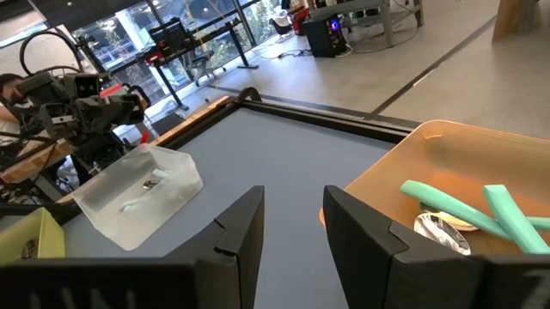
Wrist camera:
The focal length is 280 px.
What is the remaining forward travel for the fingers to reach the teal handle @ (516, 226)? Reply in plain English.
The axial distance from the jaws to the teal handle @ (516, 226) is 96mm.
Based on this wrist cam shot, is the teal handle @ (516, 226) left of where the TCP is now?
No.
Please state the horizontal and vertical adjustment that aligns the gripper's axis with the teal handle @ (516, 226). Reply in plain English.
To center the teal handle @ (516, 226) on the tool axis, the gripper moves 189mm to the right and 79mm down.
